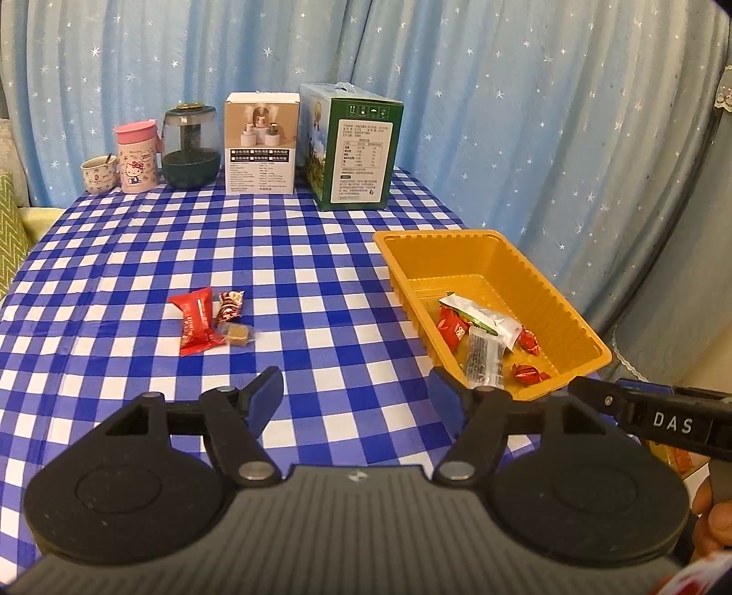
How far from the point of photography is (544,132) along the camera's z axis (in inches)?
32.94

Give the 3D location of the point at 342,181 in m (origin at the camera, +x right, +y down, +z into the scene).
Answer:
(-0.024, -0.187, 0.572)

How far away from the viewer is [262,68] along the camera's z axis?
2.457ft

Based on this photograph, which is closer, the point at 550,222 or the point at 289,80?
the point at 289,80

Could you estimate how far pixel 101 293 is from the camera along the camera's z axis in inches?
14.22

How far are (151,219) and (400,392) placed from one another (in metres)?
0.494

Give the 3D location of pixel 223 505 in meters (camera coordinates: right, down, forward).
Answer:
(-0.024, 0.039, 0.049)

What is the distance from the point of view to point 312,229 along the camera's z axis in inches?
21.25

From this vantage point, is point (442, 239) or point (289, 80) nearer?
point (442, 239)

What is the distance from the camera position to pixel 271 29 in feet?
2.233

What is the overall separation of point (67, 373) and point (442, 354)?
393 millimetres

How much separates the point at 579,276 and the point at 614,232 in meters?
0.213

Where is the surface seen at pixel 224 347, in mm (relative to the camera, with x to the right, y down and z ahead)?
(-140, 61, 342)

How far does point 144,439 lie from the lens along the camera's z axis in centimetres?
6.2

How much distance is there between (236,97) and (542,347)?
0.645 m

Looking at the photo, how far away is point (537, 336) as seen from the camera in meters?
0.407

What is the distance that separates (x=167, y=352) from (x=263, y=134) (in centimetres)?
42.0

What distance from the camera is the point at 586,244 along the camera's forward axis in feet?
3.198

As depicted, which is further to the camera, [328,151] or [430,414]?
[328,151]

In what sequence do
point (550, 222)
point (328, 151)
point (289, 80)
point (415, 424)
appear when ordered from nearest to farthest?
point (415, 424) < point (328, 151) < point (289, 80) < point (550, 222)

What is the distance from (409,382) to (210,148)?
1.905 ft

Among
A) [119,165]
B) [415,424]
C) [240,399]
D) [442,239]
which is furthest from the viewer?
[119,165]

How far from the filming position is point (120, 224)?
18.96 inches
